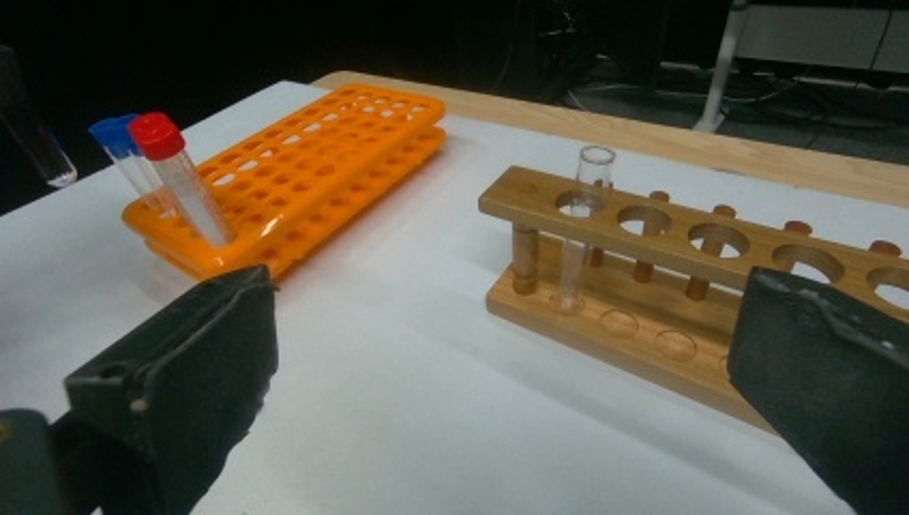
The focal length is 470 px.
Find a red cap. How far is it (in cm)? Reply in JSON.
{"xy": [155, 134], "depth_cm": 23.5}
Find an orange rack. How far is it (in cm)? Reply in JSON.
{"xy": [301, 177], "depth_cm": 33.6}
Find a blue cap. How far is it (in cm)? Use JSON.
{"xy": [108, 131], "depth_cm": 26.8}
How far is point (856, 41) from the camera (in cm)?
125.2
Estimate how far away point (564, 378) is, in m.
0.24
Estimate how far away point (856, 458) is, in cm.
6.4
